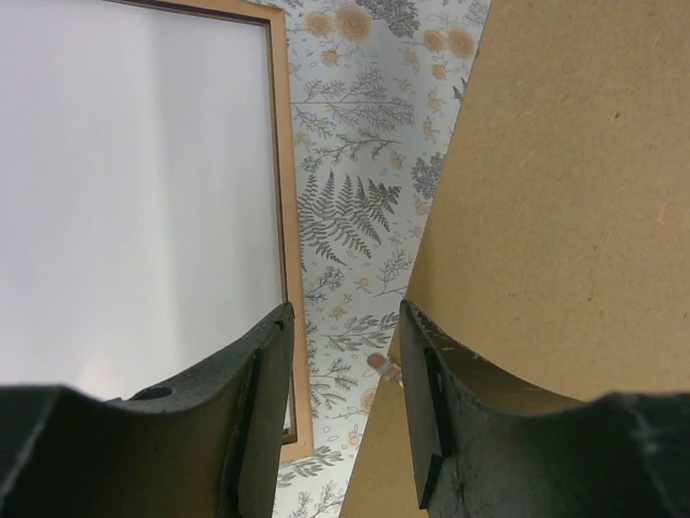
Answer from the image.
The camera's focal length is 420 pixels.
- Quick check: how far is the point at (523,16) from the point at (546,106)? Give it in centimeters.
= 2.7
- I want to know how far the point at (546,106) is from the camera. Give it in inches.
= 5.1
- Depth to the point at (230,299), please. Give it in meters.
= 0.391
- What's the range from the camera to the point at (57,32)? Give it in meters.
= 0.359
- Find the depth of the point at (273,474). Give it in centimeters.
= 10.5
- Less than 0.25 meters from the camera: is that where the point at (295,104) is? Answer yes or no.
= no
